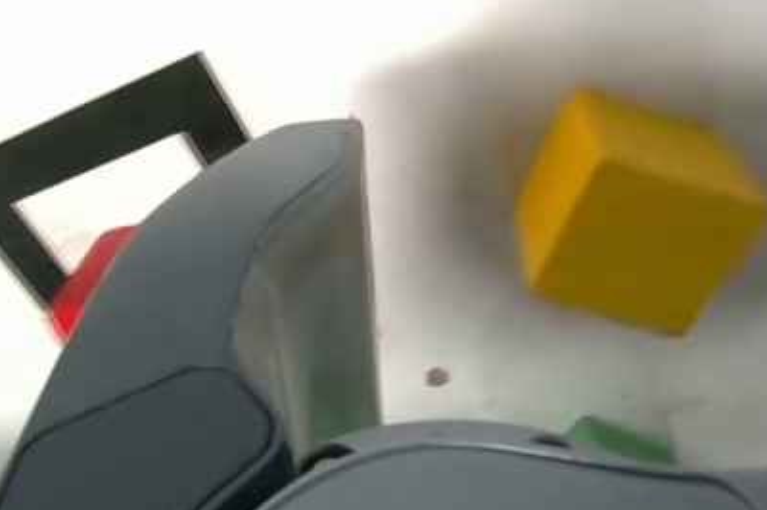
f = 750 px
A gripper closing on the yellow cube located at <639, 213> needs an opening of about 0.057 m.
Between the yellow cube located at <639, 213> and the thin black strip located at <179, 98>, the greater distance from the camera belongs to the thin black strip.
